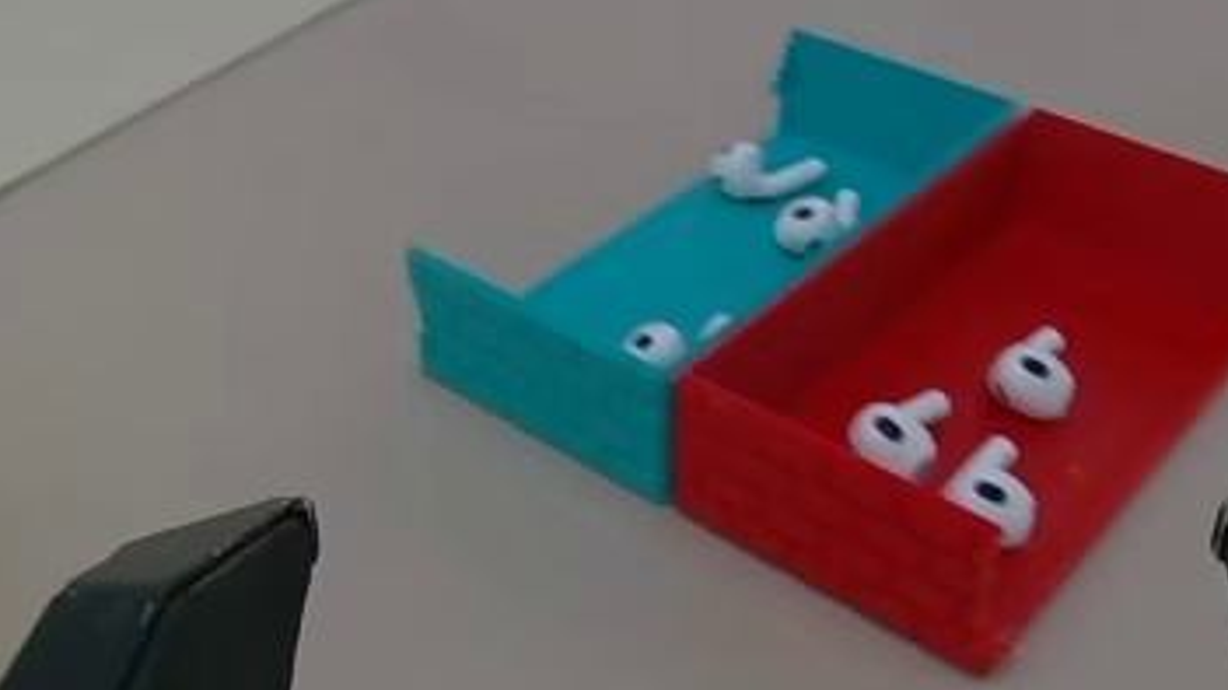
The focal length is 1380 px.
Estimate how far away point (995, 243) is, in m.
0.350
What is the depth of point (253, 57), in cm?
43.7
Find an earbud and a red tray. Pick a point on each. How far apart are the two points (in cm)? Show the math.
Earbud: pixel (991, 481), depth ≈ 26.2 cm
Red tray: pixel (1131, 246), depth ≈ 34.3 cm
Difference in the image plane ≈ 8.1 cm
Depth difference = 34.3 − 26.2 = 8.1 cm
Distance = √(difference in the image plane² + depth difference²) = √(8.1² + 8.1²) = 11.5 cm
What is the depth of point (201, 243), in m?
0.354
